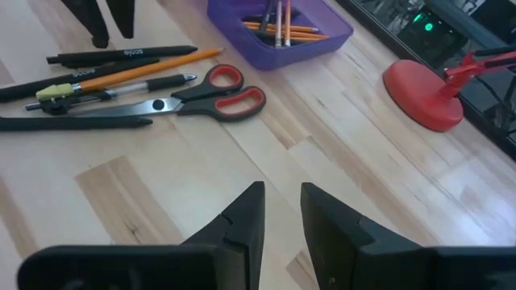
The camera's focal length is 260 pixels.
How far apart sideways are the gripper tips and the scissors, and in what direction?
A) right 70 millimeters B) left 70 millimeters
B
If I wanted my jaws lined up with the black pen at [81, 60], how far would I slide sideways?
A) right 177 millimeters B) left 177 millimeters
B
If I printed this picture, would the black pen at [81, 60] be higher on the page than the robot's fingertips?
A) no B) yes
B
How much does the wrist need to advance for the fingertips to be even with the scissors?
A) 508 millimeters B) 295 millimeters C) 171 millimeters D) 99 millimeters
C
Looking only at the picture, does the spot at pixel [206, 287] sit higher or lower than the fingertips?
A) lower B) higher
A
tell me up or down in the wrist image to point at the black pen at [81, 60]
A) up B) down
A
